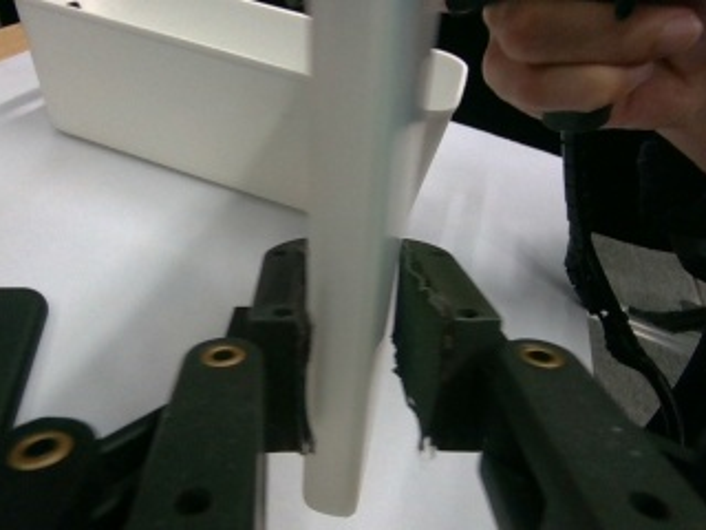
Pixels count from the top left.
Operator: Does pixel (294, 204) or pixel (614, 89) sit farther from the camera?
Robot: I'd go with pixel (294, 204).
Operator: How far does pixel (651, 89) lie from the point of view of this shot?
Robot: The camera is 0.186 m from pixel (651, 89).
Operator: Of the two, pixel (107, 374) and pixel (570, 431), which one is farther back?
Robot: Pixel (107, 374).
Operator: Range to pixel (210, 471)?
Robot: 0.051 m from the camera.
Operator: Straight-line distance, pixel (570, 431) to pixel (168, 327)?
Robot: ~0.208 m
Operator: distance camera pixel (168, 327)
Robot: Around 0.231 m.
